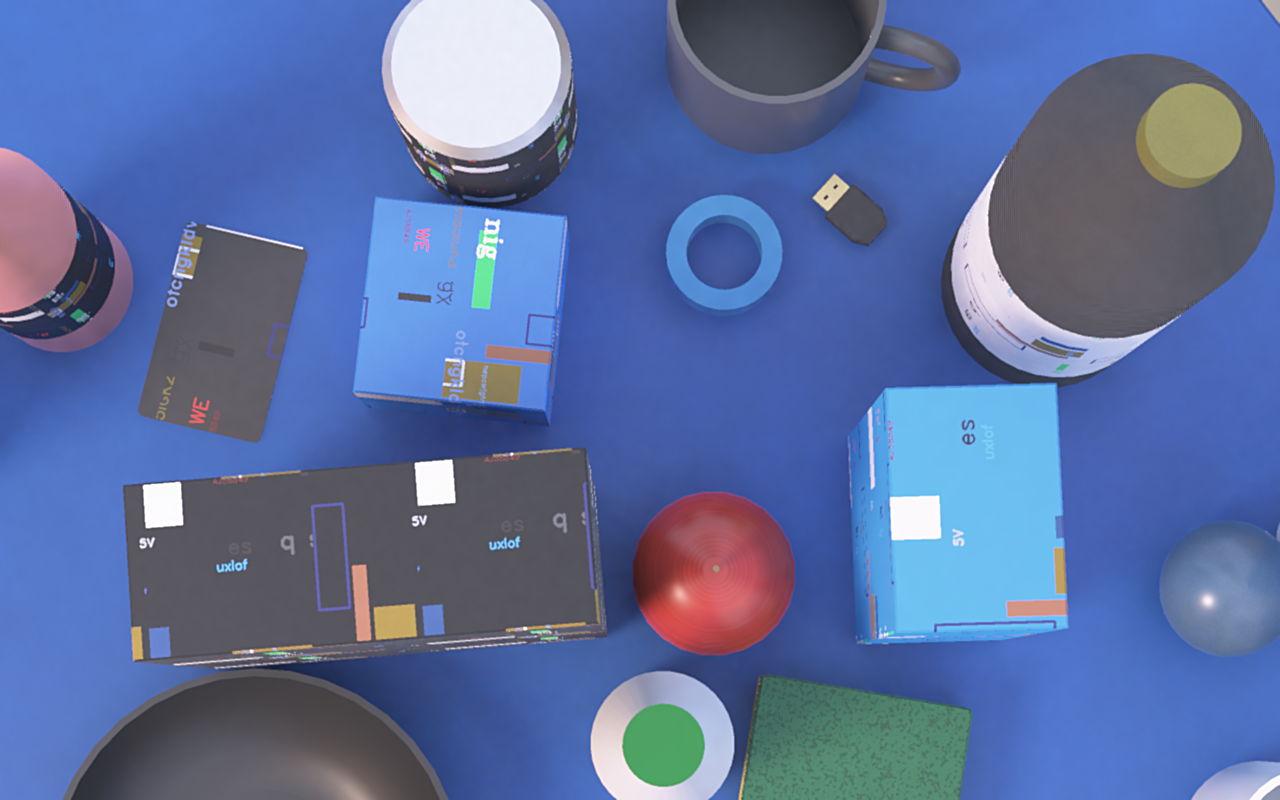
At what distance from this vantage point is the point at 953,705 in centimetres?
109.3

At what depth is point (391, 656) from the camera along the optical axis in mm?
1122

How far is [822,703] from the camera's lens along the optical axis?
3.584 ft

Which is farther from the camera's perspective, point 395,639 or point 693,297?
point 693,297

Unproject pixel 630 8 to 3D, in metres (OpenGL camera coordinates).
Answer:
(-0.004, 0.169, -1.154)

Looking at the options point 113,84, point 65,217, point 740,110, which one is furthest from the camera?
point 113,84

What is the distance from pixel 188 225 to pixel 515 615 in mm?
301

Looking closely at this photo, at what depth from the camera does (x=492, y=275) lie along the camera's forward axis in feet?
3.54

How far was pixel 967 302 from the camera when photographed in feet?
3.52

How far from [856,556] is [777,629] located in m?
0.05

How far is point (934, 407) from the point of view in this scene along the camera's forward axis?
956mm

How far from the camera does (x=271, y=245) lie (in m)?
1.14

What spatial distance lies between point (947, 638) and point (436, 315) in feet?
0.80

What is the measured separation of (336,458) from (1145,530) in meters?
0.34

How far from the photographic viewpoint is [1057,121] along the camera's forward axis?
0.90m

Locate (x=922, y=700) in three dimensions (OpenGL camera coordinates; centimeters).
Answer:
(11.6, -12.3, -109.3)

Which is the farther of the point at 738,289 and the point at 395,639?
the point at 738,289
